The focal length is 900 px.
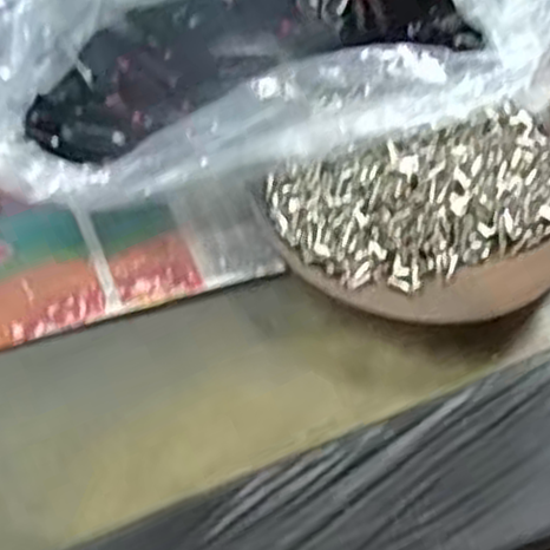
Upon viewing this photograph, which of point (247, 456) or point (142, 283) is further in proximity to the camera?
point (142, 283)

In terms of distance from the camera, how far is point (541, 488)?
25.8 cm

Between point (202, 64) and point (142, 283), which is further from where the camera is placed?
point (202, 64)

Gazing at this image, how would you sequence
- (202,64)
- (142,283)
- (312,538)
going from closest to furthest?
(312,538) < (142,283) < (202,64)

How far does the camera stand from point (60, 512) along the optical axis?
251 millimetres

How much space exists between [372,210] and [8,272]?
122mm

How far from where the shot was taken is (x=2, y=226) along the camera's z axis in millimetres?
306

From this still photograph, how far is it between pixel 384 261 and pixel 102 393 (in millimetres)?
100

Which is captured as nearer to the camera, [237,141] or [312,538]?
[312,538]

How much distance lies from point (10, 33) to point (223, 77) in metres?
0.09

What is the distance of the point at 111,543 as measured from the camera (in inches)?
9.41

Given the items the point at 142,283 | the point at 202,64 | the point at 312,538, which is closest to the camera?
the point at 312,538

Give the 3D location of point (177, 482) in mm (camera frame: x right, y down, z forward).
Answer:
(-28, 59, 259)

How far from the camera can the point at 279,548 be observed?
24.1 centimetres

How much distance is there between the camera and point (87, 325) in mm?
284

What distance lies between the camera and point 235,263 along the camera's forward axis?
0.30 metres

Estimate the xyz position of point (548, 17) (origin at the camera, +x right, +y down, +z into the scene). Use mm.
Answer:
(101, -95, 328)

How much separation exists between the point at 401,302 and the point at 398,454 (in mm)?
51

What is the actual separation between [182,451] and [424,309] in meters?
0.09

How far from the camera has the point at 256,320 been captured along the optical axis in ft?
0.95

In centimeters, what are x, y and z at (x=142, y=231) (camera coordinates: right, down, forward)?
(-4.6, -1.5, 30.8)

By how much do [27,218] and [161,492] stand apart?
0.360 ft

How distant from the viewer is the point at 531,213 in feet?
1.01
